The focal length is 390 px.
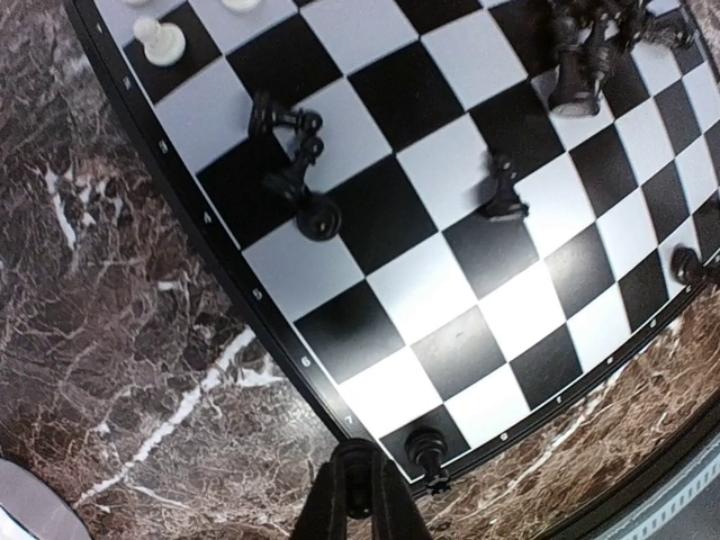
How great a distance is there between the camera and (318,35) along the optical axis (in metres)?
0.119

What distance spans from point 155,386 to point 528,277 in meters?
0.171

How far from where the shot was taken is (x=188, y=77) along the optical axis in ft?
0.391

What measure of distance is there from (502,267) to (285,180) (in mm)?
86

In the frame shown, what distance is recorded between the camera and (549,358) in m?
0.150

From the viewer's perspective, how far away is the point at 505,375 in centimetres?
15.0

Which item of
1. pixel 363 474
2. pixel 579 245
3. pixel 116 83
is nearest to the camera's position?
pixel 363 474

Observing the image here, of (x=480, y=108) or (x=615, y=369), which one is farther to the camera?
(x=615, y=369)

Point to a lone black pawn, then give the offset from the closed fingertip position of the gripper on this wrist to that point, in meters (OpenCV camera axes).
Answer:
(425, 456), offset (0.028, 0.022, 0.052)

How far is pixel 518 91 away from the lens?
0.126 meters

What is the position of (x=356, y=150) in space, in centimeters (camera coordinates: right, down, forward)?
(0.2, -4.2, 12.8)

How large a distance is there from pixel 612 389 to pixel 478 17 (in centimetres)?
19.9

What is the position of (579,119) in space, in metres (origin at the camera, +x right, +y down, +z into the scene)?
(0.093, -0.061, 0.129)

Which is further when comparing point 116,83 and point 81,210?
point 81,210

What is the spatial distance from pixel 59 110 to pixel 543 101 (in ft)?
0.685

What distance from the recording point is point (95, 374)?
15.8 cm

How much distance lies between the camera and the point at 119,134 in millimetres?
137

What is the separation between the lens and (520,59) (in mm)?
123
